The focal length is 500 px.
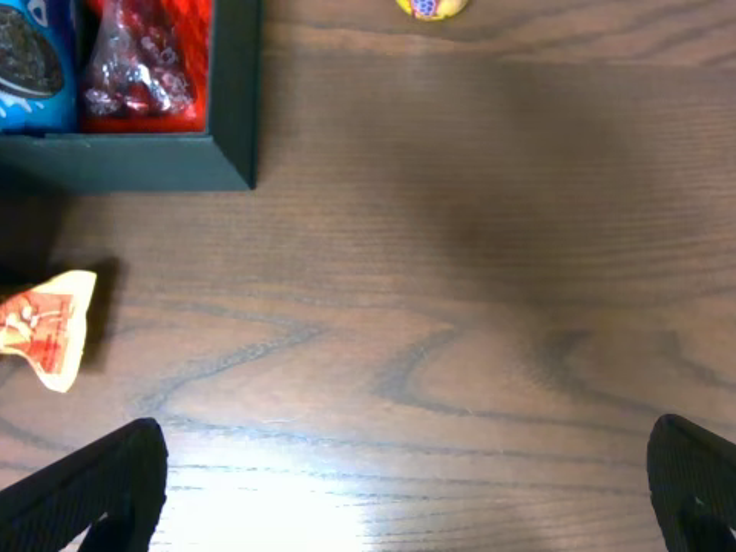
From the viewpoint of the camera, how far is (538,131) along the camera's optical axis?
0.318m

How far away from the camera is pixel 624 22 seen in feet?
1.082

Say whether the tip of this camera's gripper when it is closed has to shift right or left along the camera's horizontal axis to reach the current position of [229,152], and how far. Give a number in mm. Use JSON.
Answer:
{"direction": "left", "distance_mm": 78}

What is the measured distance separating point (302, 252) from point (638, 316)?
0.692 ft

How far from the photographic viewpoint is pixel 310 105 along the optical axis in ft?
1.065

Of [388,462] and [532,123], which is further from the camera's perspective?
[532,123]

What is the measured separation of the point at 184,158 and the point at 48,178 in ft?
0.306

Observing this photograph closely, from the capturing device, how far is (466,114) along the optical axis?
1.054ft

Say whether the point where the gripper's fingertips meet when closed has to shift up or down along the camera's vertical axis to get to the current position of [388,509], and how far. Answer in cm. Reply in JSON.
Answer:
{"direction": "down", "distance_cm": 9.9}

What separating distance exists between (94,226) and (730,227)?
0.401 meters

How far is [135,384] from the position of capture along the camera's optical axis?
29.8cm

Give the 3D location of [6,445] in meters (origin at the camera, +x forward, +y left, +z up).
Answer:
(0.294, 0.204, -0.096)

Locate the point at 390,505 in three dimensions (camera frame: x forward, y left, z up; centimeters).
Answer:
(28.3, -1.3, -13.1)

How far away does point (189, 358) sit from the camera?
300mm

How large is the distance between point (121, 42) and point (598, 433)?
0.349 meters

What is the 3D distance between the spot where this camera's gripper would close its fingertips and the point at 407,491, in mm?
210

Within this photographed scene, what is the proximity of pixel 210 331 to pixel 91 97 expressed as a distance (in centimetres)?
14.6

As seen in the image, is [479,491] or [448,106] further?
[448,106]

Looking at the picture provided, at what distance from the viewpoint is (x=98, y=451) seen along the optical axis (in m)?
0.084

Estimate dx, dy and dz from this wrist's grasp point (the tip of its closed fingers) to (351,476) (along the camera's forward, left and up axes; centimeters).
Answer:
(19.1, 1.5, -8.0)

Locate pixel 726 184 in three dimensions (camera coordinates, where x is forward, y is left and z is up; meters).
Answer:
(0.309, -0.235, 0.060)

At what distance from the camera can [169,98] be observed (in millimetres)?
285

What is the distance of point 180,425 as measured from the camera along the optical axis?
0.963 feet

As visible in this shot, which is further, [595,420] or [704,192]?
[704,192]

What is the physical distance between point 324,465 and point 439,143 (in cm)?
20.9
